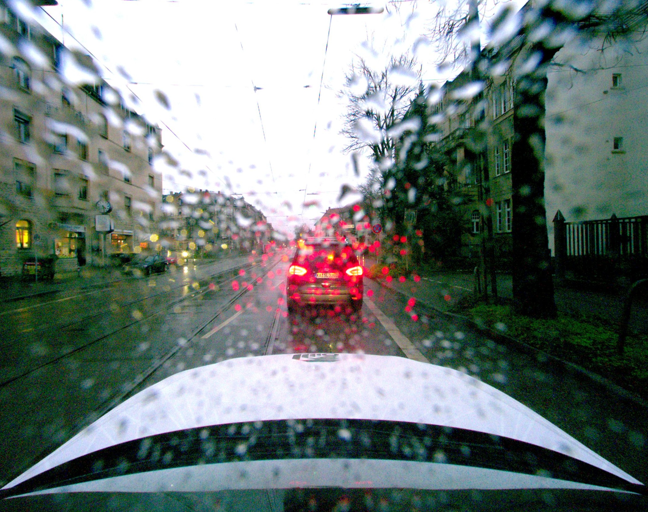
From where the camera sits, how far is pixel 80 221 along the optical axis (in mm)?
22243

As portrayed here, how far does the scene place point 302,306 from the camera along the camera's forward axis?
6192 mm

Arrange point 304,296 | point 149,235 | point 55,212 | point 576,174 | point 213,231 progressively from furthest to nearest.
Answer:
point 213,231
point 149,235
point 55,212
point 576,174
point 304,296

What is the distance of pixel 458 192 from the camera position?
871 inches

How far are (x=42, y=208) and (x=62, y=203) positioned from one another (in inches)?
44.9

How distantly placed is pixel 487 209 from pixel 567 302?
297 cm

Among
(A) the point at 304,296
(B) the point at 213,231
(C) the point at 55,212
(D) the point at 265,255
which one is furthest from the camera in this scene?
(B) the point at 213,231

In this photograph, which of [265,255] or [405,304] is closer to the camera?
[405,304]

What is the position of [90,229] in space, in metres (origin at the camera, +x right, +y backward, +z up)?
(-20.05, -23.51, 2.21)

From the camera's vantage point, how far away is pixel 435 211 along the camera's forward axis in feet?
66.5

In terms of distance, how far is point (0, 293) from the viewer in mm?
10717

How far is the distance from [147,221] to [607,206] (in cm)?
4101

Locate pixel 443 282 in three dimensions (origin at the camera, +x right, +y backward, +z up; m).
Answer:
(4.77, -11.71, -1.02)

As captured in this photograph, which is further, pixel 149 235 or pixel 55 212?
pixel 149 235

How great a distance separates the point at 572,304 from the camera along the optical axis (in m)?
6.88

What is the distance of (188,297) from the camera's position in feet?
29.3

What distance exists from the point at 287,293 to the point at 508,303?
4.63 m

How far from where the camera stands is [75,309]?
767cm

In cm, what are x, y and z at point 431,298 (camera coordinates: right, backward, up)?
(313, -860, -123)

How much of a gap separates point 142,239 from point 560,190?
123ft

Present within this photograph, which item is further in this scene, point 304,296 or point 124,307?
point 124,307

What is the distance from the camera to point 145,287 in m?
11.8

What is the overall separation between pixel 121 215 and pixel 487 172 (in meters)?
32.4
